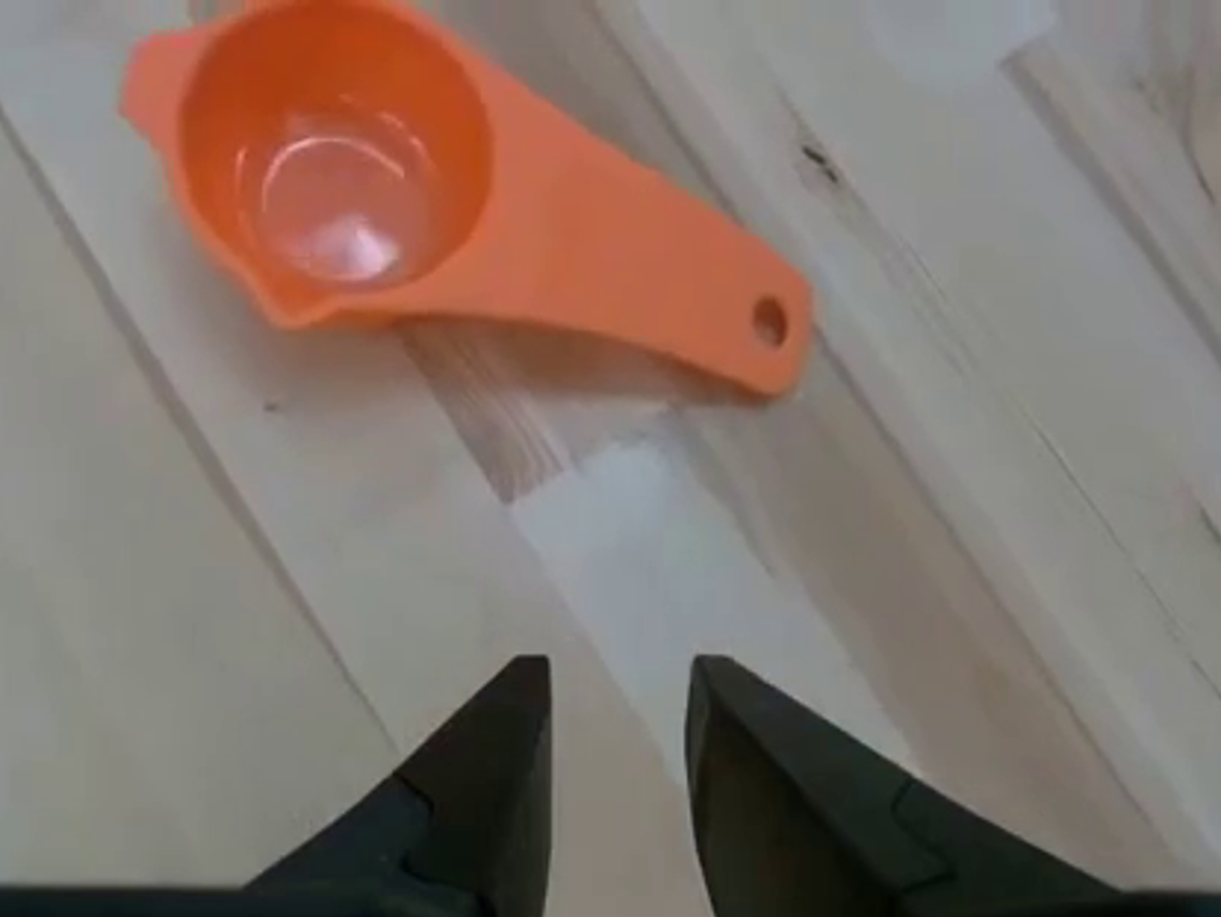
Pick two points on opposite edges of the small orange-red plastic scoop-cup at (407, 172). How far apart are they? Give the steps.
Real size ≈ 11.1 cm
Edges: (146, 136), (727, 218)
Size in the image = √((727 − 146)² + (218 − 136)²) = 587 px
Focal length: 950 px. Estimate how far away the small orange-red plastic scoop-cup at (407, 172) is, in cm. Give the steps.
Depth = focal length × real size / size in the image = 950 × 11.1 / 587 = 18.0 cm
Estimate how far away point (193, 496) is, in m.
0.190
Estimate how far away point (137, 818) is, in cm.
18.1
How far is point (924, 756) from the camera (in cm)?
19.8
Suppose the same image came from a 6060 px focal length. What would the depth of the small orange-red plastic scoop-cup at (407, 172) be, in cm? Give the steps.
Depth = focal length × real size / size in the image = 6060 × 11.1 / 587 = 114.6 cm
